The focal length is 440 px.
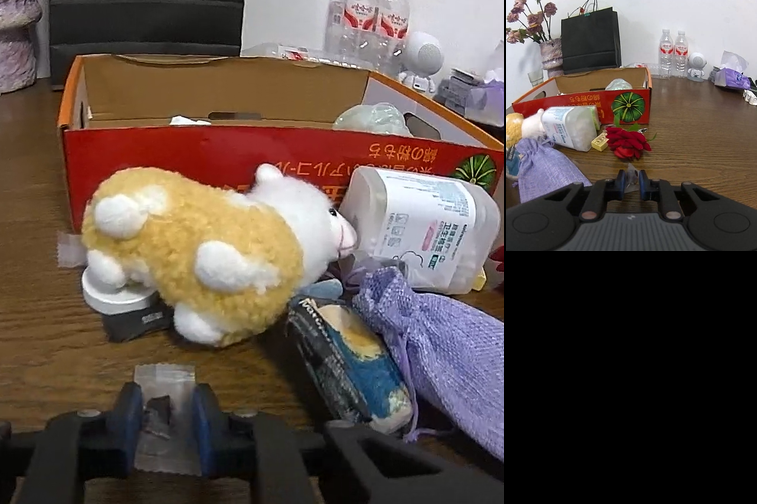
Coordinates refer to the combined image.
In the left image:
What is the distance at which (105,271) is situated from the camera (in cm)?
19.2

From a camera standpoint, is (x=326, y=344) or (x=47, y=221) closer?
(x=326, y=344)

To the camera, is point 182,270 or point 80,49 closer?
point 182,270

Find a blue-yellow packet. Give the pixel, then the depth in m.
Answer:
[349, 363], 0.176 m

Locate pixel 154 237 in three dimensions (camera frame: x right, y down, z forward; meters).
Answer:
(-0.040, -0.006, 0.180)

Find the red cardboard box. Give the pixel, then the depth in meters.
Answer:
(231,160), 0.250 meters

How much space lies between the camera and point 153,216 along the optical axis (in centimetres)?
18.1

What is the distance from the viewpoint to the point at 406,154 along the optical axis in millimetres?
284

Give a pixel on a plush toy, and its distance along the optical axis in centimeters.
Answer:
(202, 258), 16.6 centimeters

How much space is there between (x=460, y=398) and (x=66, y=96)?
0.282 meters

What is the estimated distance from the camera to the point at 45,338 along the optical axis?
0.187 meters

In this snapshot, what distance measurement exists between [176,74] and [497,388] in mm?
398

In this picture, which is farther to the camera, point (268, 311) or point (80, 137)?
point (80, 137)

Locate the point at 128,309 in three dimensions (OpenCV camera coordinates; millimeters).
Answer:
(-58, 27, 203)

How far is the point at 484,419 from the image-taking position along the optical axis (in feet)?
0.546

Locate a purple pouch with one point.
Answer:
(478, 357)

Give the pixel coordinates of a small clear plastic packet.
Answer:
[164,394]

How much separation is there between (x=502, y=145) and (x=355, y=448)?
33.0 cm

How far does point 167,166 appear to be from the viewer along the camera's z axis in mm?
240

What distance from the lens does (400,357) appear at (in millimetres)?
182

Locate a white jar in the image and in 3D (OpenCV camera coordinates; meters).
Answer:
(425, 221), at (0.093, -0.017, 0.223)

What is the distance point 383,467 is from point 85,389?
0.131m

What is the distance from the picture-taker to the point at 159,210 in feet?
0.596
